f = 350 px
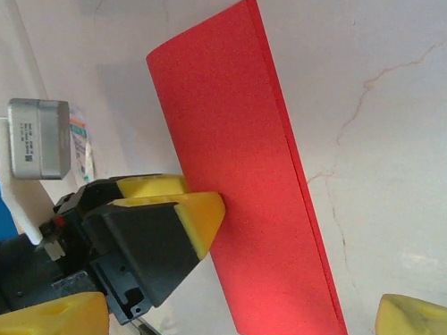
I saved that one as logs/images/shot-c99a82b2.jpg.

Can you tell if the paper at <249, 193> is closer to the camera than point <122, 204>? no
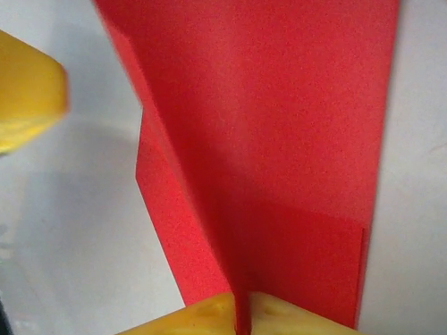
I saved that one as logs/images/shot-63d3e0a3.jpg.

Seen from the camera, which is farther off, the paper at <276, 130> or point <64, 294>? point <64, 294>
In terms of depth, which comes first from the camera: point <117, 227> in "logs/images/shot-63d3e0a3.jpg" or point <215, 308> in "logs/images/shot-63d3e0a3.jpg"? point <215, 308> in "logs/images/shot-63d3e0a3.jpg"
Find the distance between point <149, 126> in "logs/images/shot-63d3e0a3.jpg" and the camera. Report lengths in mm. 139 mm
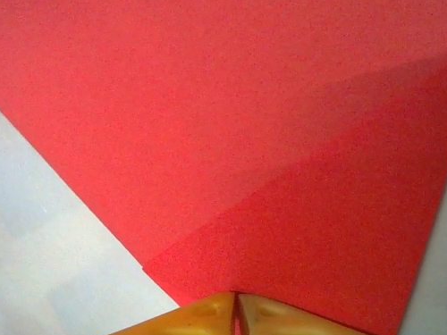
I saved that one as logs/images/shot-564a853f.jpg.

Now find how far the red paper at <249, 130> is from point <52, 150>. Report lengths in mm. 81 mm
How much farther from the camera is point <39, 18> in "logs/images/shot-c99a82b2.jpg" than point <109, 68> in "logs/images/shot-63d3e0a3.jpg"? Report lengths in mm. 415 mm
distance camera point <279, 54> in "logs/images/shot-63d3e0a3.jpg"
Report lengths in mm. 95 mm
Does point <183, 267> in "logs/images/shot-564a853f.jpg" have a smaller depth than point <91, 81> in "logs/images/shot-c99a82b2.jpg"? yes
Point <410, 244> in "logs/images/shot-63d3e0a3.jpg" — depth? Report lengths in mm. 70 mm
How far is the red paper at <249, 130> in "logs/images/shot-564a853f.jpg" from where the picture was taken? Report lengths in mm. 68 mm
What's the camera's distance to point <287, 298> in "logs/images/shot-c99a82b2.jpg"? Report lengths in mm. 221 mm
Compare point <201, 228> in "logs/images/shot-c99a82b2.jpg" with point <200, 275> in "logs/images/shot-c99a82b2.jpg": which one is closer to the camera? point <201, 228> in "logs/images/shot-c99a82b2.jpg"
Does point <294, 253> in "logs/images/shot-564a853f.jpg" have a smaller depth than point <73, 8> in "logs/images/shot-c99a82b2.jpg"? yes
